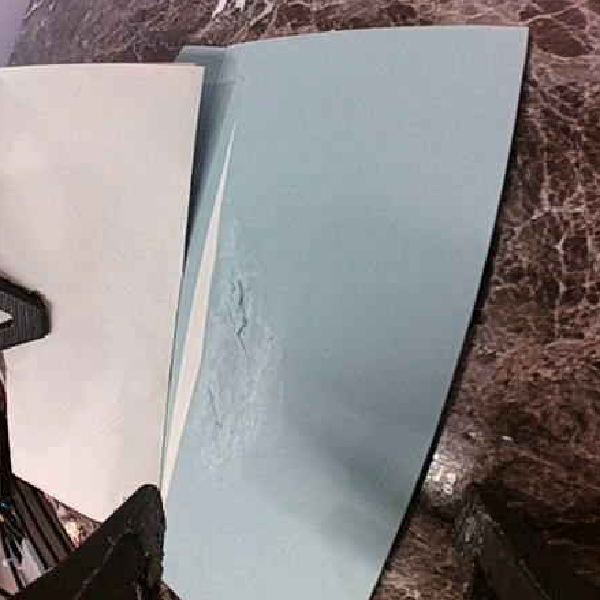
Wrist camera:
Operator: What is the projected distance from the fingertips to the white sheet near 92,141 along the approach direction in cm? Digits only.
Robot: 9.5
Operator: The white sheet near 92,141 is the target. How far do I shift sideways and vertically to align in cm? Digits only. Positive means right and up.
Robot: [-7.8, 6.4]
